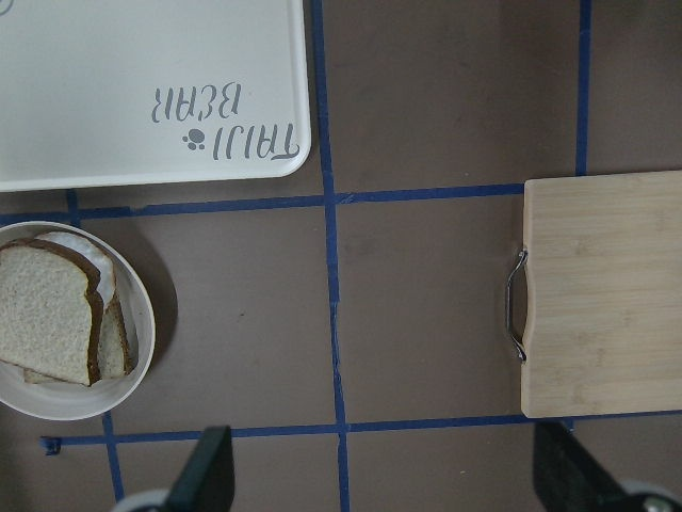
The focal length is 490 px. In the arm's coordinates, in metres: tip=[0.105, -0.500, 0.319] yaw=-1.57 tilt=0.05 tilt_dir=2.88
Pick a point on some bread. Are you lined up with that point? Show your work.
Bread: pixel (50, 303)
Spot straight below the gripper: (361, 267)
Gap right in the picture ≈ -0.280 m
Gap up in the picture ≈ -0.020 m
Picture right, in the arm's axes = (cos(yaw), sin(yaw)) = (cos(-1.57), sin(-1.57)) = (0.001, -1.000)
Picture up, in the arm's axes = (-sin(yaw), cos(yaw)) = (1.000, 0.001)
Move = gap right × picture right + gap up × picture up = -0.280 × (0.001, -1.000) + (-0.020) × (1.000, 0.001) = (-0.020, 0.280) m
Target = tip + move = (0.105, -0.500) + (-0.020, 0.280) = (0.085, -0.220) m
Length of the move = √((-0.020)² + 0.280²) = 0.281 m
Lined up (within 0.02 m)? 0.281 ≥ 0.02, so no
